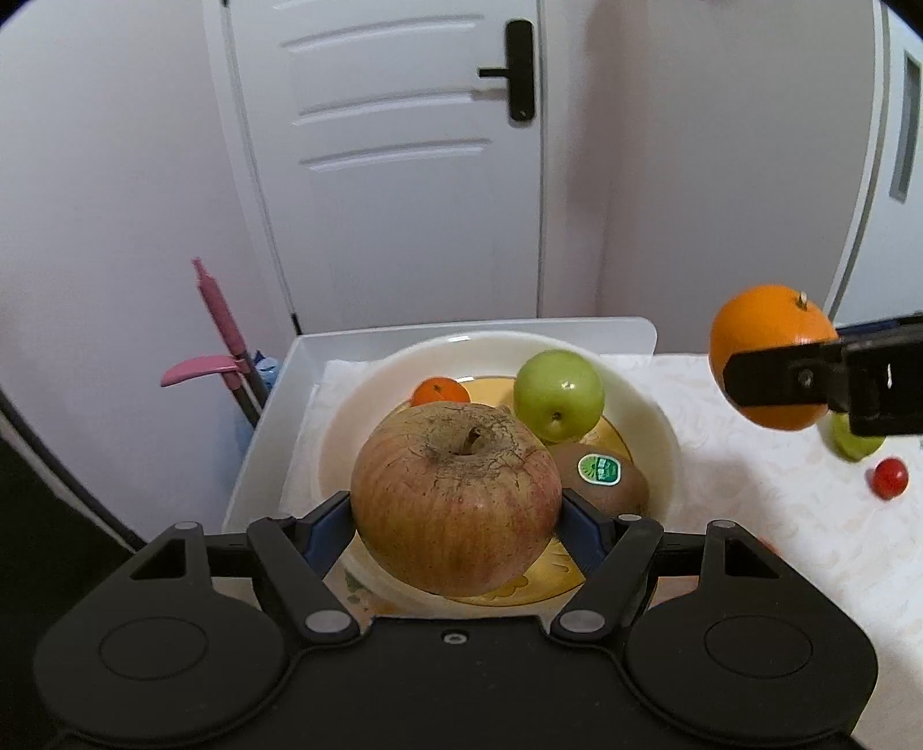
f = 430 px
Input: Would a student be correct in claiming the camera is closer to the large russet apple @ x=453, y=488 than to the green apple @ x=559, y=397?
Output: yes
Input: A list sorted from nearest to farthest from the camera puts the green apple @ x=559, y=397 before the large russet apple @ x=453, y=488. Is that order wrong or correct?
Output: wrong
